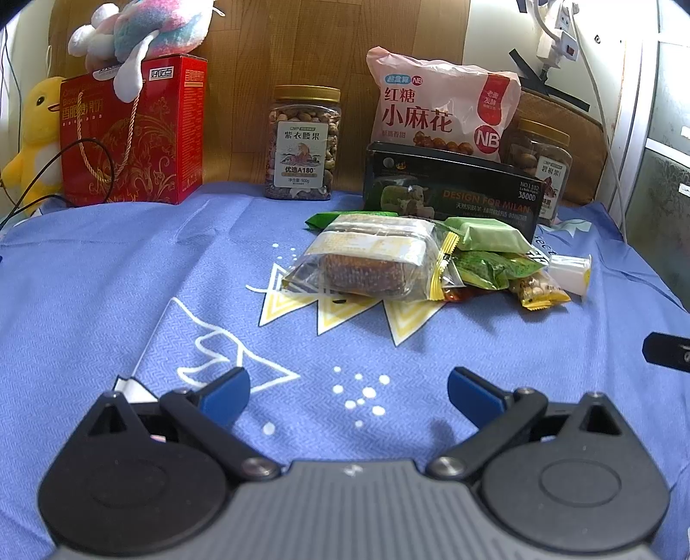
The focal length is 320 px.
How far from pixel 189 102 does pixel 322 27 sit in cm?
21.9

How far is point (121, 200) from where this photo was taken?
1.075 feet

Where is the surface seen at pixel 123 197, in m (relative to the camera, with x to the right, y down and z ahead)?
(-0.297, -0.129, 0.326)

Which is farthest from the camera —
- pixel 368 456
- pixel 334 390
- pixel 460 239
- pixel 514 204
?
pixel 514 204

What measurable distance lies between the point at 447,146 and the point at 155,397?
1.407 feet

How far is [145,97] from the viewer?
0.264 m

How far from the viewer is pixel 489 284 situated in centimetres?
22.8

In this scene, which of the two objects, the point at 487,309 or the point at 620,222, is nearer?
the point at 487,309

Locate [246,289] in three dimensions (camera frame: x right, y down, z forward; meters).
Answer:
(-0.071, -0.005, 0.209)

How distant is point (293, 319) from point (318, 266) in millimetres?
47

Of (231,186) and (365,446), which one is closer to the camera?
(365,446)

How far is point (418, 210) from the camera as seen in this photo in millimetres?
326

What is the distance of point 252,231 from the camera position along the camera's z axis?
0.916 ft

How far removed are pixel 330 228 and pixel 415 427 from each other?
0.158m

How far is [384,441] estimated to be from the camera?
0.132 metres

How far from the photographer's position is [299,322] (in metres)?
0.192

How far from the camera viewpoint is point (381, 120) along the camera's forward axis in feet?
1.304

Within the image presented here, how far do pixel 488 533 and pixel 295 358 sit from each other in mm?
138

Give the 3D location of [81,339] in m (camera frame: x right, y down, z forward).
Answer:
(-0.167, 0.026, 0.144)

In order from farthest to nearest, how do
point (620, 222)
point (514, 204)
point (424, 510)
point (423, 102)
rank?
point (620, 222) → point (423, 102) → point (514, 204) → point (424, 510)

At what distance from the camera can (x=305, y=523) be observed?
0.145 feet

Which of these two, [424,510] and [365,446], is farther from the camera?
[365,446]

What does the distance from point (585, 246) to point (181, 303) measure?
17.96 inches
